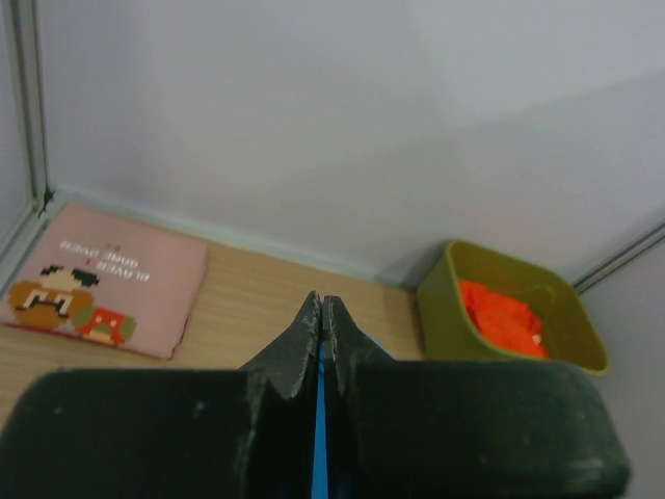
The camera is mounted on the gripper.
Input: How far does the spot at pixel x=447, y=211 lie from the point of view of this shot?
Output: roughly 82.8cm
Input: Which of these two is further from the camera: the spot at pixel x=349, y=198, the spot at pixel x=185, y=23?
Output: the spot at pixel x=349, y=198
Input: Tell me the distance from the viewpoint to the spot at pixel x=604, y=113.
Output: roughly 67.5cm
